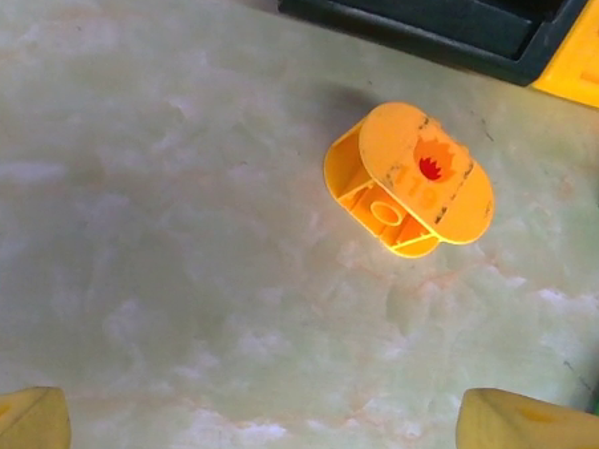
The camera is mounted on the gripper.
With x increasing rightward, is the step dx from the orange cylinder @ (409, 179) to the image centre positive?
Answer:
No.
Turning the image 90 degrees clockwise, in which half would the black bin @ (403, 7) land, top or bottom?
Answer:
Bottom.
